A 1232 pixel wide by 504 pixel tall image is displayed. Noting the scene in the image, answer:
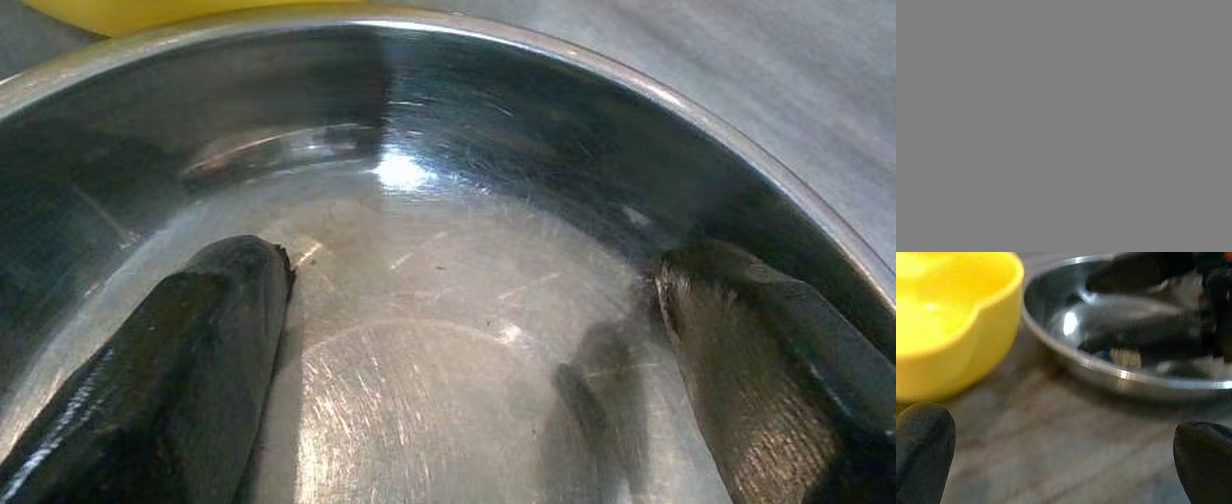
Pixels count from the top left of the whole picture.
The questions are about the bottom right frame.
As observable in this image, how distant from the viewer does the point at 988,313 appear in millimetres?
137

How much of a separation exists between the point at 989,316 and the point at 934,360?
0.031 m

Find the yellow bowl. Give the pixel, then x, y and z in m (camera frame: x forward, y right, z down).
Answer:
[897,315], at (0.204, -0.100, -0.038)

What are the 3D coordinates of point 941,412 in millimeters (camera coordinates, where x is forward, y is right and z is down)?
(89, -32, 9)

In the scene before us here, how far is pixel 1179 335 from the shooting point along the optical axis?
19.2 cm

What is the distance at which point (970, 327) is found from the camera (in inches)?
5.01

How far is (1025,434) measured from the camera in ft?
0.513

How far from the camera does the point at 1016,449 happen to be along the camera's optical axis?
0.149 metres

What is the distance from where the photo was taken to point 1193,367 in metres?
0.202

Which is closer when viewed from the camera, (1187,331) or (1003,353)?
(1003,353)

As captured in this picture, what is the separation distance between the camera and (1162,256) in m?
0.228

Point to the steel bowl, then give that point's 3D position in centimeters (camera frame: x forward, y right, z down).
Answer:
(1124, 377), at (16.1, 2.8, 0.0)

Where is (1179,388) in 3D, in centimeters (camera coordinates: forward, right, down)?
(15.9, 5.2, 0.5)

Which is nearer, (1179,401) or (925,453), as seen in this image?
(925,453)

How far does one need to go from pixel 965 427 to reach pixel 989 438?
1.4 cm

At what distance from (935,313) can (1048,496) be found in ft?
0.457

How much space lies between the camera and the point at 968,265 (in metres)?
0.205

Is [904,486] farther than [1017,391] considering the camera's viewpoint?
No

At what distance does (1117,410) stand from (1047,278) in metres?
0.110
